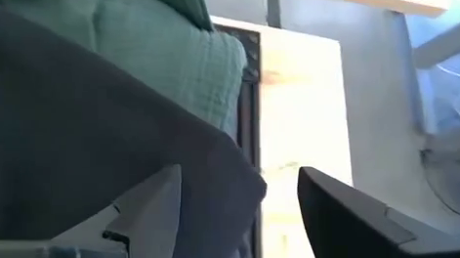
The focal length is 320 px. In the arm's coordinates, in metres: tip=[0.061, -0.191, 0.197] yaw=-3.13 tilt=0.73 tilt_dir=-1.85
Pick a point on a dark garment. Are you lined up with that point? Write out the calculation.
Dark garment: at (11, 124)
Where the gripper would land if lowered vertically: (213, 191)
Gap right in the image ~ -0.087 m
Gap up in the image ~ 0.025 m
Image right, in the arm's axes = (cos(yaw), sin(yaw)) = (cos(-3.13), sin(-3.13)) = (-1.000, -0.012)
Image up, in the arm's axes = (-sin(yaw), cos(yaw)) = (0.012, -1.000)
Move = gap right * image right + gap up * image up = -0.087 * (-1.000, -0.012) + 0.025 * (0.012, -1.000) = (0.087, -0.024) m
New position = tip + move = (0.061, -0.191) + (0.087, -0.024) = (0.148, -0.215) m
Distance to move = sqrt(0.087**2 + (-0.024)**2) = 0.090 m
Lined up (within 0.02 m)? 0.090 >= 0.02, so no
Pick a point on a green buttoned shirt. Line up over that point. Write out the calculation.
Green buttoned shirt: at (147, 36)
Where the gripper would land if lowered vertically: (213, 191)
Gap right in the image ~ -0.032 m
Gap up in the image ~ 0.088 m
Image right, in the arm's axes = (cos(yaw), sin(yaw)) = (cos(-3.13), sin(-3.13)) = (-1.000, -0.012)
Image up, in the arm's axes = (-sin(yaw), cos(yaw)) = (0.012, -1.000)
Move = gap right * image right + gap up * image up = -0.032 * (-1.000, -0.012) + 0.088 * (0.012, -1.000) = (0.033, -0.088) m
New position = tip + move = (0.061, -0.191) + (0.033, -0.088) = (0.094, -0.279) m
Distance to move = sqrt(0.033**2 + (-0.088)**2) = 0.094 m
Lined up before the move (within 0.02 m)? 0.094 >= 0.02, so no
